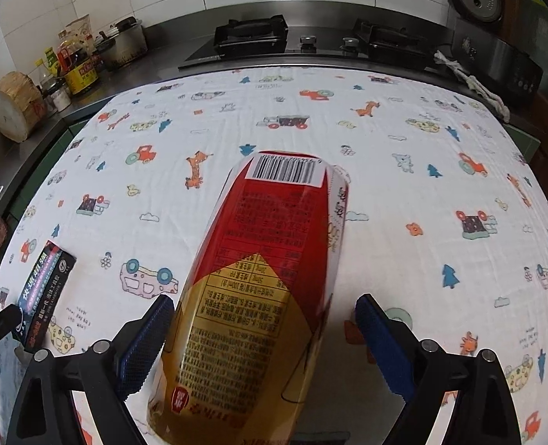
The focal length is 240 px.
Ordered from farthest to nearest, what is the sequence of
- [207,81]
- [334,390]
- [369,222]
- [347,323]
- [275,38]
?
[275,38]
[207,81]
[369,222]
[347,323]
[334,390]

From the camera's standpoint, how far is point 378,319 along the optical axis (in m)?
0.089

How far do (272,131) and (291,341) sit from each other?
215mm

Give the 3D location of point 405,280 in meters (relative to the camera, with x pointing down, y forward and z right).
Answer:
(0.038, 0.141, 0.088)

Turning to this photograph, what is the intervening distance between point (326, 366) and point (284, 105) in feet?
0.901

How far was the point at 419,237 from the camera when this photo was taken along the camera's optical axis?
0.157m

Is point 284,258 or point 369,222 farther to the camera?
point 369,222

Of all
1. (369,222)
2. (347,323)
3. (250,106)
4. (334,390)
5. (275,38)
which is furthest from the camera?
(275,38)

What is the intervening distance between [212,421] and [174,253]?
0.428 feet

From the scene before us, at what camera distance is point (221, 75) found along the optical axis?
364 mm

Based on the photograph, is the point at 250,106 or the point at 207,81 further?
the point at 207,81

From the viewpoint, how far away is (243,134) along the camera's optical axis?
24.2 centimetres

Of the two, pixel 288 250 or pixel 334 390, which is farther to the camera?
pixel 334 390

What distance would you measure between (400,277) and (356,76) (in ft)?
1.096

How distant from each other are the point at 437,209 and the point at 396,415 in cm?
15.8

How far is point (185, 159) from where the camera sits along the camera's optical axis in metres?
0.228

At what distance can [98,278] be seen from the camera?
158 mm

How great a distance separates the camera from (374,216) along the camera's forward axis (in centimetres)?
17.1

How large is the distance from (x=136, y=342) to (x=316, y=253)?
0.076 metres

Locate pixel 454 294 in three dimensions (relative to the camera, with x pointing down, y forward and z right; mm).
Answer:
(49, 129, 128)

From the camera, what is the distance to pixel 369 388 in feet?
0.348

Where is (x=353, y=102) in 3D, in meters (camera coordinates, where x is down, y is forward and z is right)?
(-0.154, 0.271, 0.103)

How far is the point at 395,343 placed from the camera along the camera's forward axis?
71 millimetres
